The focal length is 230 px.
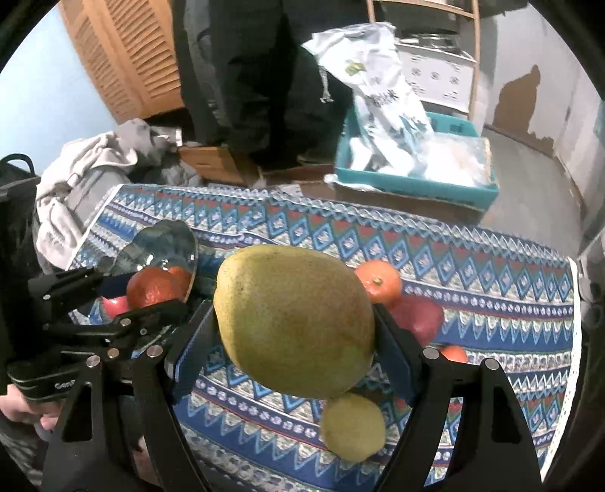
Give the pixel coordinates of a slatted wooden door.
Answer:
(128, 56)

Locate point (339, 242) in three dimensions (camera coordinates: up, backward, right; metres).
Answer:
(0.004, -0.318, 0.065)

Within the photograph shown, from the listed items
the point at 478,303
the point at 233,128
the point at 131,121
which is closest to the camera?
the point at 478,303

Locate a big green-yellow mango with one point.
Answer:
(293, 319)

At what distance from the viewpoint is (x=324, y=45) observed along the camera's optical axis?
0.32 meters

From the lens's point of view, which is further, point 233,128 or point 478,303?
point 233,128

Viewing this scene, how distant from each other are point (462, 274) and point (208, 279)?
36.5 cm

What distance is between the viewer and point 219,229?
0.39 meters

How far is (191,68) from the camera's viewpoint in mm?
447

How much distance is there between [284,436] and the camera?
0.658 feet

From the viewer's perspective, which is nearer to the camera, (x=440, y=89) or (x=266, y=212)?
(x=266, y=212)

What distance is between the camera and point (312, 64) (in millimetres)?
417

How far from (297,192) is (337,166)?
298 millimetres

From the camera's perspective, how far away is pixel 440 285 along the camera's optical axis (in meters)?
0.26

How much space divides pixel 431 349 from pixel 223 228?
0.37 m

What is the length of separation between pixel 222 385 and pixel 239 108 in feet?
1.80

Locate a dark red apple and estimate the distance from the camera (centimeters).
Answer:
(418,315), 19.9 centimeters

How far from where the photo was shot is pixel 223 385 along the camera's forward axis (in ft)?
0.78

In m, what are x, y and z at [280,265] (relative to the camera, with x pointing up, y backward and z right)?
(-0.008, -0.091, -0.005)

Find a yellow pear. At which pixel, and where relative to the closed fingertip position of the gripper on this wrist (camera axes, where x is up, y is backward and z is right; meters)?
(351, 425), offset (-0.128, -0.032, 0.052)

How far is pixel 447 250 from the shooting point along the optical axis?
269mm
